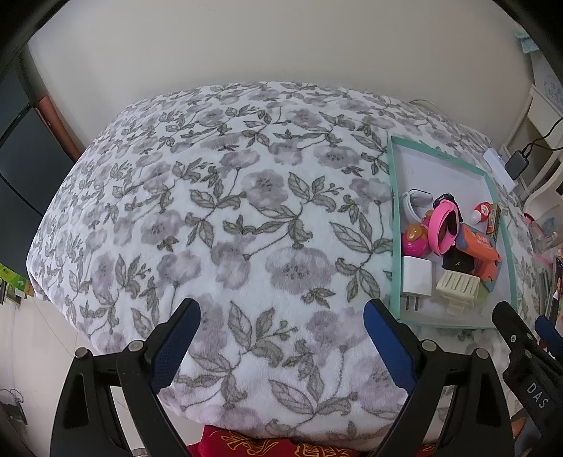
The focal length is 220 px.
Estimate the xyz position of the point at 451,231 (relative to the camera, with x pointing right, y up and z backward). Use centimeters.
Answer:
(21.7, 1.2, -21.1)

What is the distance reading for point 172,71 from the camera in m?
0.48

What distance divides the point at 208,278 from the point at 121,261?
0.521 feet

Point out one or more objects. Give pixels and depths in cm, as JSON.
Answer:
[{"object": "white plug adapter", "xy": [417, 278], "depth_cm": 20.1}, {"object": "floral blanket", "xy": [211, 211], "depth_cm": 29.2}, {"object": "shallow teal-rimmed box", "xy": [396, 225], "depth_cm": 24.1}]

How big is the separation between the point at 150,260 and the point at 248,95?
17.30 inches

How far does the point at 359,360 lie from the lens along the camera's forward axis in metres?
0.20

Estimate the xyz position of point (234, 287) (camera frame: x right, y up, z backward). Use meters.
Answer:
(-0.053, -0.052, -0.242)

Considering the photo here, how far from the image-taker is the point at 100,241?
28.8 cm

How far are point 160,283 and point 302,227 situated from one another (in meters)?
0.20

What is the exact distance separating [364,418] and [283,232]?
24.5 centimetres

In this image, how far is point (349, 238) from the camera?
26.0 cm

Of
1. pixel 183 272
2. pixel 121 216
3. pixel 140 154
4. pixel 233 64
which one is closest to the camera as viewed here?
pixel 183 272

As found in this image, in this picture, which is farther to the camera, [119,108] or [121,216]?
[119,108]

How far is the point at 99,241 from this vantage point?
287mm

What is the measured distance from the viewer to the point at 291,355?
0.669 ft

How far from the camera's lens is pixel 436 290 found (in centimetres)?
21.6

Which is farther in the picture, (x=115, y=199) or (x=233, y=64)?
(x=233, y=64)

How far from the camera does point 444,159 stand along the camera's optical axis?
29.3 centimetres
